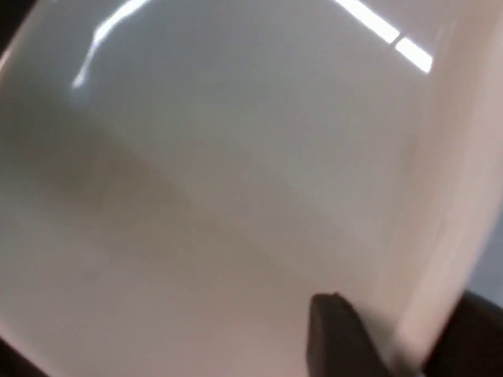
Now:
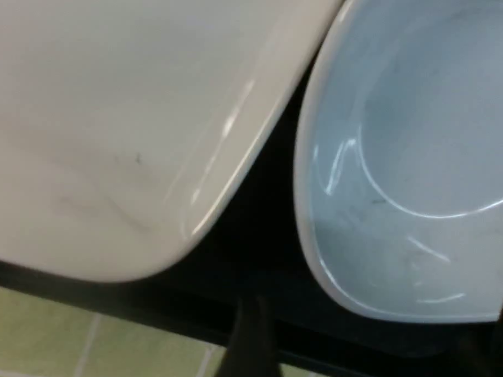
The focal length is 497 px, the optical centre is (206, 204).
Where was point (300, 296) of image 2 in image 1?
out of view
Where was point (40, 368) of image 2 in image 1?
out of view
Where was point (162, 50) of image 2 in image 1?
out of view
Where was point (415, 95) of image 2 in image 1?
out of view
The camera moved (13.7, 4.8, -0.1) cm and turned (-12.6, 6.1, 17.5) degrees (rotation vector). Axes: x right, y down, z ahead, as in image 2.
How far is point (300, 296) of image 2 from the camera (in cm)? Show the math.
In image 1: out of view, so can't triangulate
Depth ≈ 20.7 cm
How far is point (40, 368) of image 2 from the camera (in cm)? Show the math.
In image 1: out of view, so can't triangulate
Depth ≈ 21.0 cm
